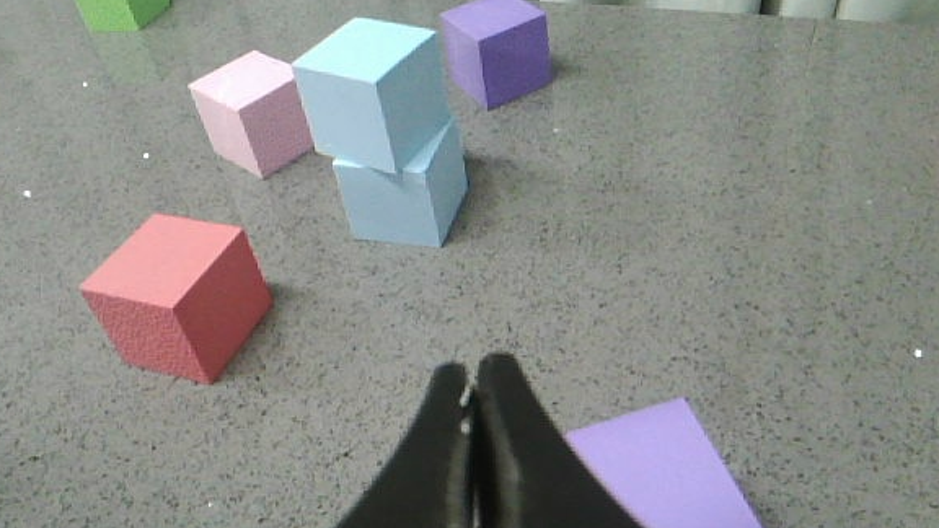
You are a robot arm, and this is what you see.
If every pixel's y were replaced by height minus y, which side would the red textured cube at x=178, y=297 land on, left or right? left
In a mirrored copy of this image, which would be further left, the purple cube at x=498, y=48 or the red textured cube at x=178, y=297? the purple cube
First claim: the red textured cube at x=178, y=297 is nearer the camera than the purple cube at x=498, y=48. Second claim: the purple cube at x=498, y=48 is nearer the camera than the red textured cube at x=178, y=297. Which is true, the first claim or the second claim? the first claim
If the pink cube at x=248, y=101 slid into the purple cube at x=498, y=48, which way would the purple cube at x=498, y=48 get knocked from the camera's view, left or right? right
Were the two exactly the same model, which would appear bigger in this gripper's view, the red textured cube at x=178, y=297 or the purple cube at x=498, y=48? the red textured cube
